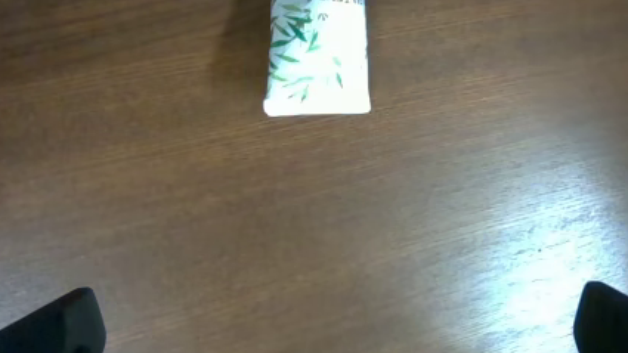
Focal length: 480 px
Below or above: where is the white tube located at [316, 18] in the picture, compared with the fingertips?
In the picture, the white tube located at [316, 18] is above the fingertips.

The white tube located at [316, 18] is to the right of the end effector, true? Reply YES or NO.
NO

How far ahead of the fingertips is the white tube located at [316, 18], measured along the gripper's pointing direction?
Roughly 0.195 m ahead of the tips.

